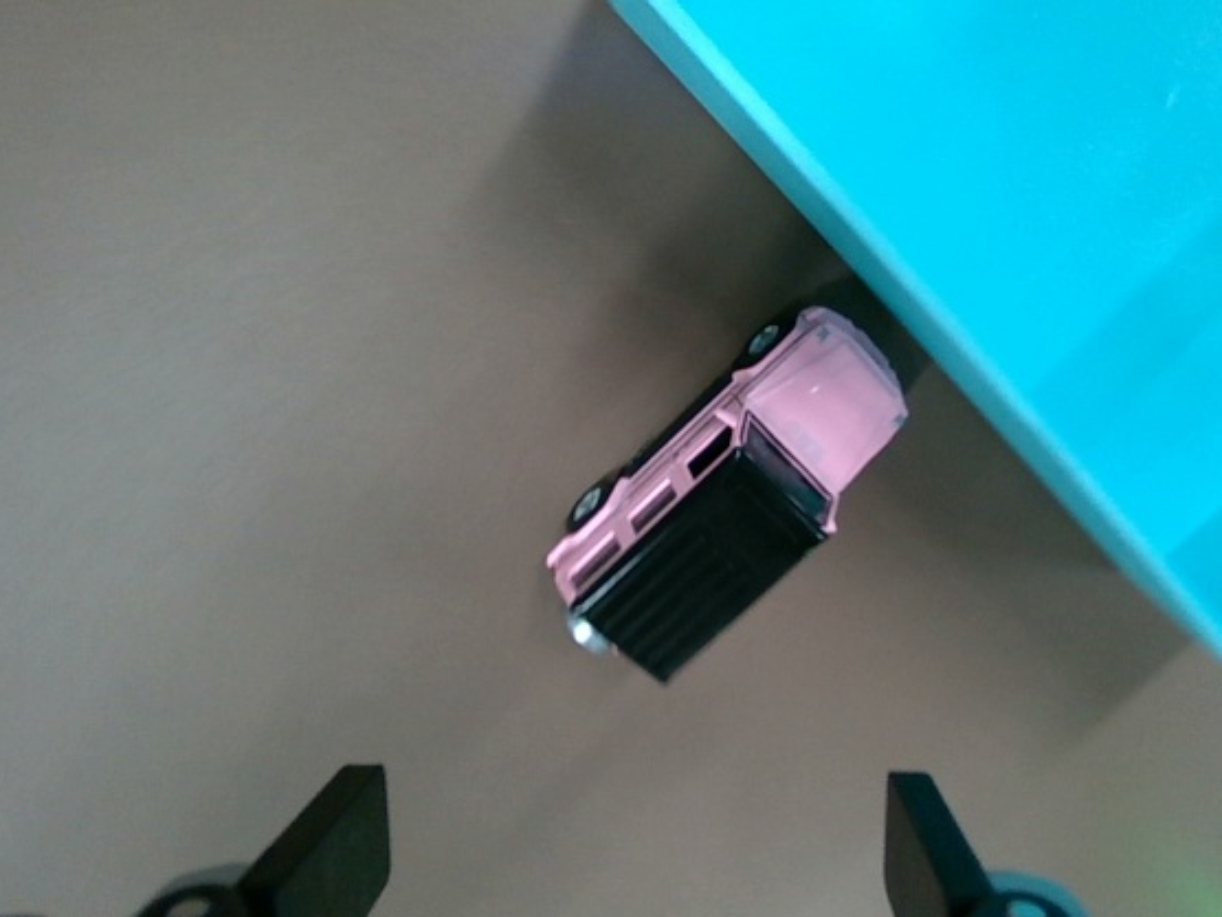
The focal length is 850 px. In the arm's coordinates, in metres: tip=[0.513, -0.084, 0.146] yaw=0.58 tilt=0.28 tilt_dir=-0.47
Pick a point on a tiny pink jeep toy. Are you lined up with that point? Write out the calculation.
Tiny pink jeep toy: at (673, 546)
Where the gripper would land: (613, 564)
Error right in the picture ~ 0.019 m
Error up in the picture ~ 0.007 m
Picture right, in the arm's axes = (cos(yaw), sin(yaw)) = (cos(0.58), sin(0.58)) = (0.836, 0.548)
Picture up, in the arm's axes = (-sin(yaw), cos(yaw)) = (-0.548, 0.836)
Move = error right * picture right + error up * picture up = 0.019 * (0.836, 0.548) + 0.007 * (-0.548, 0.836) = (0.012, 0.016) m
New position = tip + move = (0.513, -0.084) + (0.012, 0.016) = (0.525, -0.068) m
Distance to move = sqrt(0.012**2 + 0.016**2) = 0.02000 m
Lined up (within 0.02 m)? 0.02000 >= 0.02, so no
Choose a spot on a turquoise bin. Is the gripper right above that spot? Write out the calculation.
Turquoise bin: at (1106, 168)
Where the gripper would land: (613, 564)
Error right in the picture ~ 0.179 m
Error up in the picture ~ 0.110 m
Picture right, in the arm's axes = (cos(yaw), sin(yaw)) = (cos(0.58), sin(0.58)) = (0.836, 0.548)
Picture up, in the arm's axes = (-sin(yaw), cos(yaw)) = (-0.548, 0.836)
Move = error right * picture right + error up * picture up = 0.179 * (0.836, 0.548) + 0.110 * (-0.548, 0.836) = (0.089, 0.190) m
New position = tip + move = (0.513, -0.084) + (0.089, 0.190) = (0.602, 0.106) m
Distance to move = sqrt(0.089**2 + 0.190**2) = 0.210 m
Lined up (within 0.02 m)? 0.210 >= 0.02, so no
